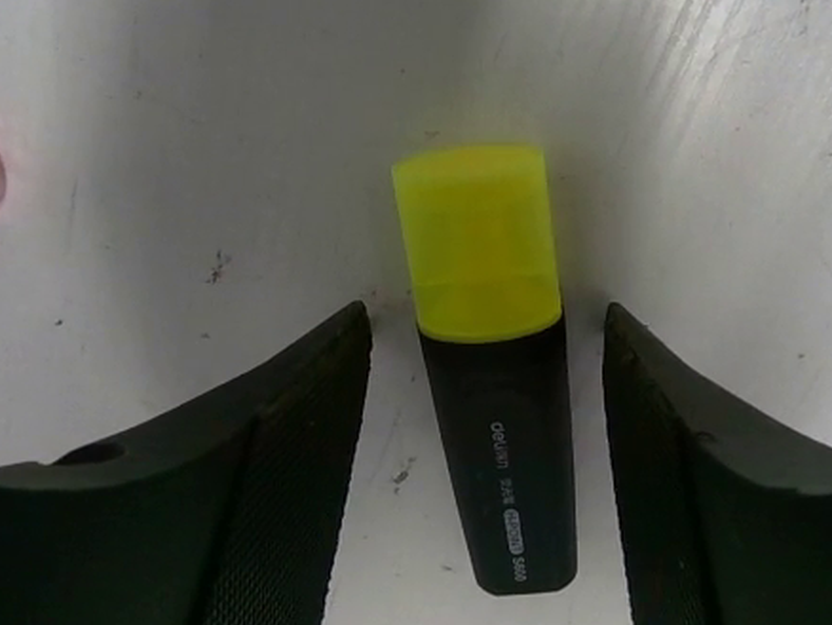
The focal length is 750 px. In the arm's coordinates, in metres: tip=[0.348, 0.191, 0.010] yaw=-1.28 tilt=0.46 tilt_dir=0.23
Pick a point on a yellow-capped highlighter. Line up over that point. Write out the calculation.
Yellow-capped highlighter: pixel (500, 451)
Going straight down, the gripper lands at: (483, 316)
Offset right in the picture ≈ 0.003 m
Offset up in the picture ≈ -0.024 m
Picture right, in the arm's axes = (cos(yaw), sin(yaw)) = (cos(-1.28), sin(-1.28)) = (0.287, -0.958)
Picture up, in the arm's axes = (-sin(yaw), cos(yaw)) = (0.958, 0.287)
Move = offset right × picture right + offset up × picture up = 0.003 × (0.287, -0.958) + (-0.024) × (0.958, 0.287) = (-0.022, -0.010) m
Goal = tip + move = (0.348, 0.191) + (-0.022, -0.010) = (0.326, 0.181) m
Length of the move = √((-0.022)² + (-0.010)²) = 0.024 m
Lined up already (within 0.02 m)? 0.024 ≥ 0.02, so no
